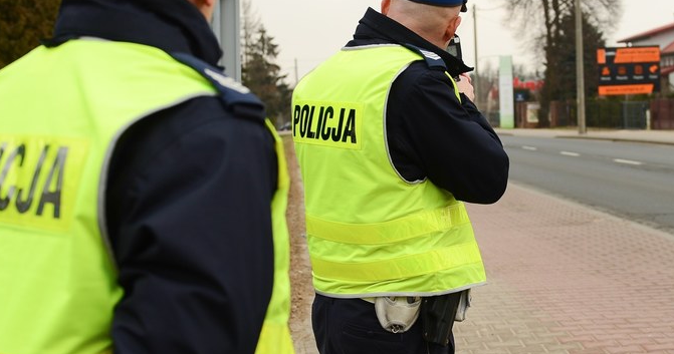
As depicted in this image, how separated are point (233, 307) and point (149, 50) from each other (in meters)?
0.41

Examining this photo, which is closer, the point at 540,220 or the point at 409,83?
the point at 409,83

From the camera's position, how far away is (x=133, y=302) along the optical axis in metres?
1.27

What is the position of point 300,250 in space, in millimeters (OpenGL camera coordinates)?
(-399, -817, -10453)

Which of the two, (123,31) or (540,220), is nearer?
(123,31)

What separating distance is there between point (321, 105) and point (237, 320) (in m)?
1.69

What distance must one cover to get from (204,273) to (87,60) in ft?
1.24

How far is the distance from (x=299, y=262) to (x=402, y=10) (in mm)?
6766

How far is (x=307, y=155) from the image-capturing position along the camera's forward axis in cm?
299

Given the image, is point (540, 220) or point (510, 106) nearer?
point (540, 220)

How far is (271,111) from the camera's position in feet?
183

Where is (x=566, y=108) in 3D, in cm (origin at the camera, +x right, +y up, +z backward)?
(1708, 509, -6824)

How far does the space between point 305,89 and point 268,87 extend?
62052 mm

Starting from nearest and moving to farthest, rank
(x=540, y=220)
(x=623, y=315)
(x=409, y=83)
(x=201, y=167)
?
(x=201, y=167), (x=409, y=83), (x=623, y=315), (x=540, y=220)

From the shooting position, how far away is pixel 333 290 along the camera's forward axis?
2836 millimetres

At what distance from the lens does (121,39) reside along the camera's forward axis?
56.5 inches

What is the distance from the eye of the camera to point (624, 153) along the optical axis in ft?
89.9

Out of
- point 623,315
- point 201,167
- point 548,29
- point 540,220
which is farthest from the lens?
point 548,29

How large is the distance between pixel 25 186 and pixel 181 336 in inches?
12.5

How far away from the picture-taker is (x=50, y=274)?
4.26 feet

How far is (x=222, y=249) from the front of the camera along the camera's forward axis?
1.28 metres

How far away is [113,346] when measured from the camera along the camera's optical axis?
132 cm

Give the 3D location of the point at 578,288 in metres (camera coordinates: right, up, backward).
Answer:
(2.07, -0.96, -7.90)
